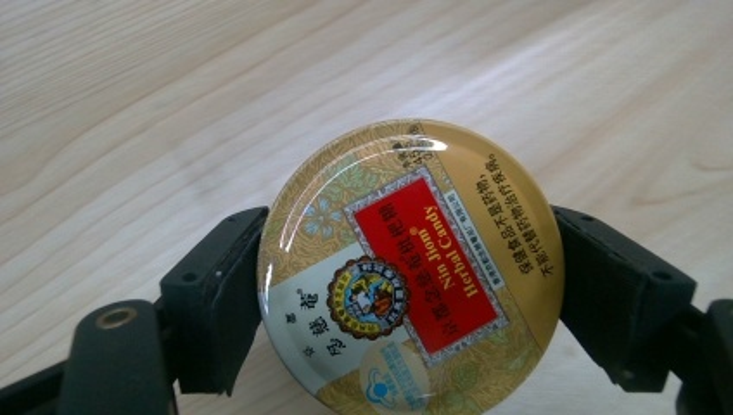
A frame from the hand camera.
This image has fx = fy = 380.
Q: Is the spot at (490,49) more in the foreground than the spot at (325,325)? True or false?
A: false
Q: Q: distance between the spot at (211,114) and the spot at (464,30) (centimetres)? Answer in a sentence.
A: distance from the spot at (211,114) to the spot at (464,30) is roughly 10.2 centimeters
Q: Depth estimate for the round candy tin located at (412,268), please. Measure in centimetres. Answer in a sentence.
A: In this image, the depth of the round candy tin located at (412,268) is roughly 7.7 centimeters.
